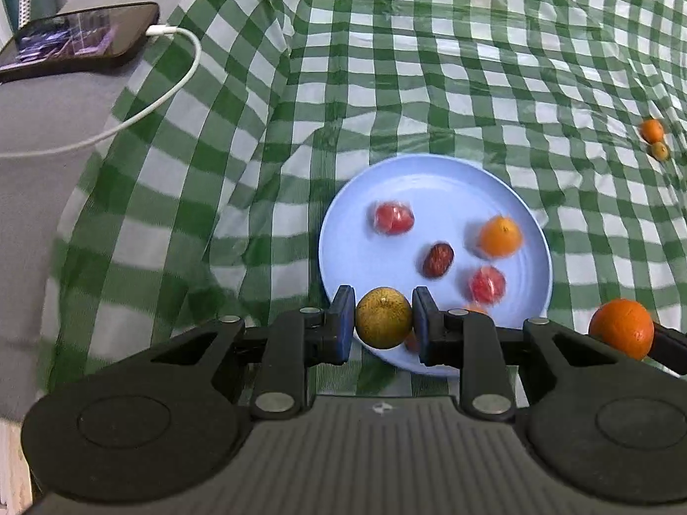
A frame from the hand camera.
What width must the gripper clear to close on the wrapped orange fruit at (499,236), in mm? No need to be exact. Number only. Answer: 39
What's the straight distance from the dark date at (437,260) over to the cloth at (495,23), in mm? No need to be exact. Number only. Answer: 427
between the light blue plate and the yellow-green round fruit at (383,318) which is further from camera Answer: light blue plate
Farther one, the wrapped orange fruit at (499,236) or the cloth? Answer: cloth
